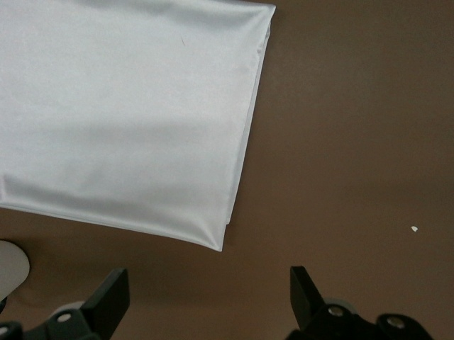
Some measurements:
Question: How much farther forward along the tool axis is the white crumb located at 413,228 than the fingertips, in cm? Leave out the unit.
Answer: 25.5

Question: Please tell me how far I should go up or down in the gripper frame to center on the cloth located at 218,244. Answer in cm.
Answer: down by 8.3

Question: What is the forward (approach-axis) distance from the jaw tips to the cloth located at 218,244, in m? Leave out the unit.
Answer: 0.253

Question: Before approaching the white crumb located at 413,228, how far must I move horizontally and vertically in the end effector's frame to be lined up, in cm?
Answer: right by 30.4, down by 6.0

